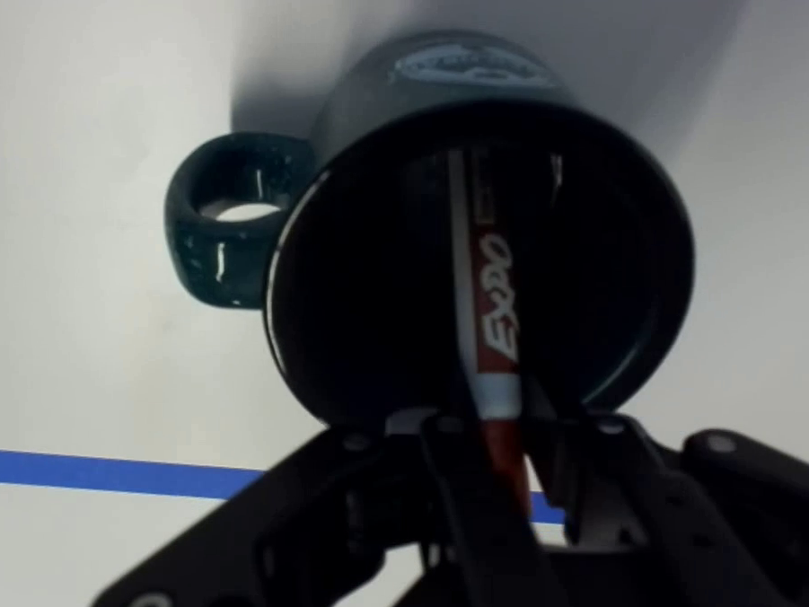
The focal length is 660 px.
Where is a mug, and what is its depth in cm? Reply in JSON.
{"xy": [321, 275], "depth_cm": 16.8}
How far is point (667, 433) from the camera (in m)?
0.311
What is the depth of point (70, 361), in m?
0.285
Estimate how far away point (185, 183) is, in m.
0.180
